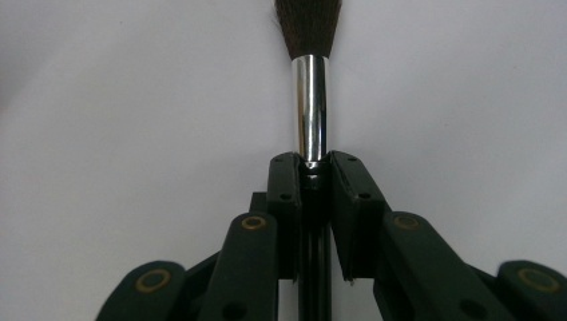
<question>Of the black-handled brush located at (310, 106) and the point at (230, 39), is the latter farther from the camera?</question>
<answer>Yes.</answer>
<question>Need depth of the point at (211, 30) from the camera.</question>
<answer>Approximately 11.3 centimetres.</answer>
<question>Need to know how much deeper the point at (90, 103) is than the point at (258, 209).</question>
<answer>Approximately 3.2 centimetres.</answer>
<question>How far back from the lens is the point at (158, 24)?</question>
<answer>Approximately 11.3 centimetres.</answer>
<question>From this vantage point, how far off is the point at (445, 98)?</question>
<answer>Approximately 11.0 centimetres.</answer>
<question>i need the depth for the point at (440, 161)</question>
<answer>Approximately 10.9 centimetres.</answer>
